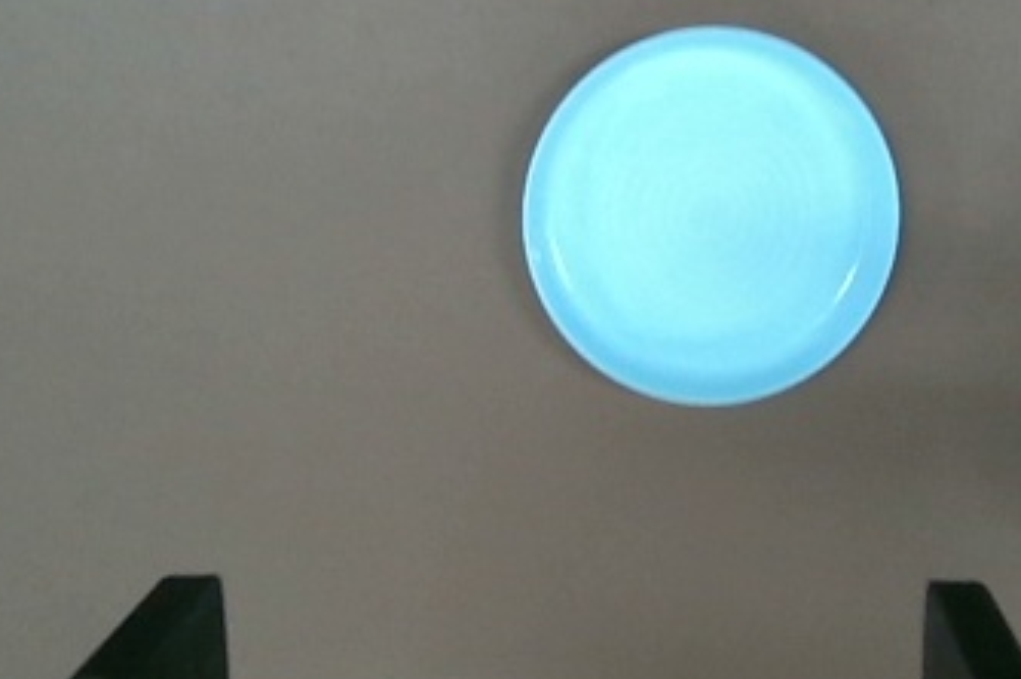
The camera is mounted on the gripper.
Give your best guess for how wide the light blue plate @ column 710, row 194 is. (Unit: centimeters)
approximately 18.5 cm
